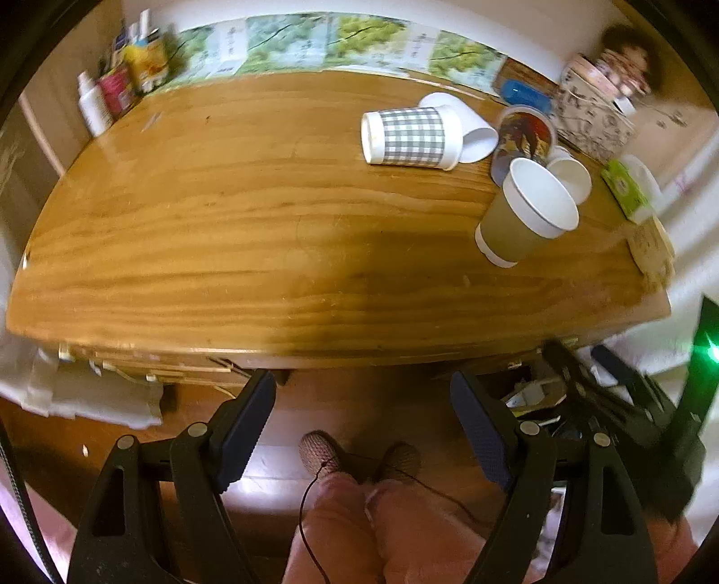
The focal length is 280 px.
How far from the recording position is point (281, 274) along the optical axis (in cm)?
19.5

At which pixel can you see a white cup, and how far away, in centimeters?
(468, 130), 23.5 centimeters

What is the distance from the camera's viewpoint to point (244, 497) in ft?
2.26

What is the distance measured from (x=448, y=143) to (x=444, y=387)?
89.2 cm

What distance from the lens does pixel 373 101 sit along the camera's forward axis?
1.026 feet

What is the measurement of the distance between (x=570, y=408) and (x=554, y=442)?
82 millimetres

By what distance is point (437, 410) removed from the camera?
35.64 inches

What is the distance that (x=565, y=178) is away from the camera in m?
0.27

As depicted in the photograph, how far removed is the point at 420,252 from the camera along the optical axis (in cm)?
22.2

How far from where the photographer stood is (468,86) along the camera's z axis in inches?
16.22

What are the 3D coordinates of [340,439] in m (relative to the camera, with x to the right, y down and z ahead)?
(-0.065, 0.454, 0.822)

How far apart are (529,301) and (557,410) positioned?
57.2 centimetres

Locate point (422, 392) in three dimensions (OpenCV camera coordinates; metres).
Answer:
(0.221, 0.326, 0.926)

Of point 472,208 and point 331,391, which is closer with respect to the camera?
point 472,208

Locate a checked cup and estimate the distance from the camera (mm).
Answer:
(411,139), 213 mm

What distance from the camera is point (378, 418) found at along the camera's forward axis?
2.842 ft

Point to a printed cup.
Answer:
(521, 139)

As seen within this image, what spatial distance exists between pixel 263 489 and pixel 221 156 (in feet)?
3.04

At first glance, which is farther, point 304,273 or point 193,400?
point 193,400

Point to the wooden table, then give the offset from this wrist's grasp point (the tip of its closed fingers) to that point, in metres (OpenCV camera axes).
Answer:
[252, 233], offset (-0.086, -0.088, 0.074)

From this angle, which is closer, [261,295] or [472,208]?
[261,295]
